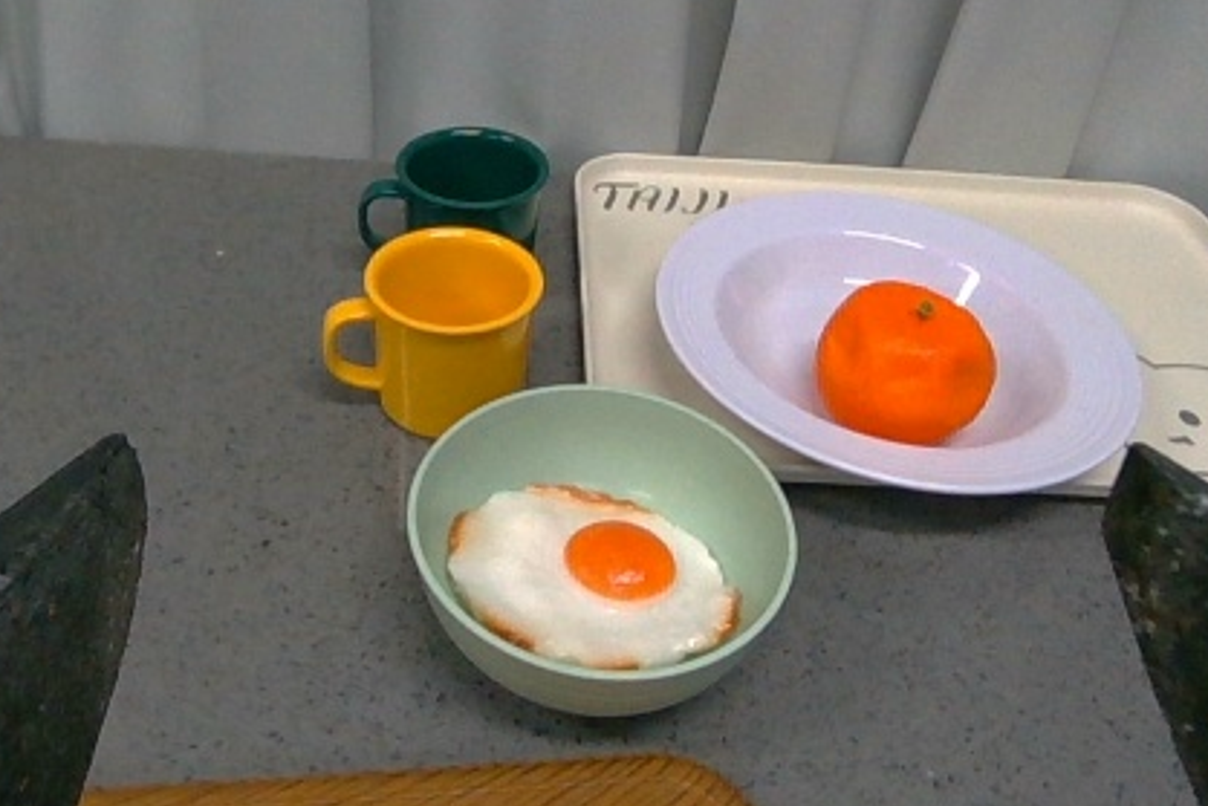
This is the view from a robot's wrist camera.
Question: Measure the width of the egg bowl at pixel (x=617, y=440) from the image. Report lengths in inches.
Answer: 5.2in

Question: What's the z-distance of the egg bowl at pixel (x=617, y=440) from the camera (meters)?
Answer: 0.462m

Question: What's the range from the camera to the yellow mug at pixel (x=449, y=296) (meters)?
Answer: 0.531m

